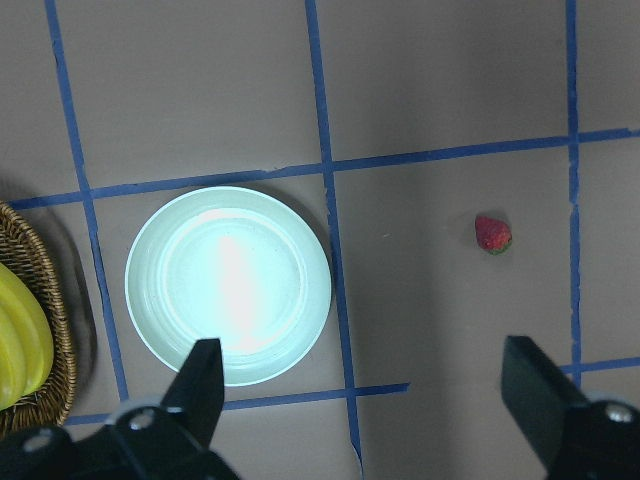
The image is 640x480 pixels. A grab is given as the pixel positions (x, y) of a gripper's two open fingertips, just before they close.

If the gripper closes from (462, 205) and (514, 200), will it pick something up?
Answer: No

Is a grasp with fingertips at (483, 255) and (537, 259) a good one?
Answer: No

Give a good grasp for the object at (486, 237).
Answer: [[465, 235], [513, 233]]

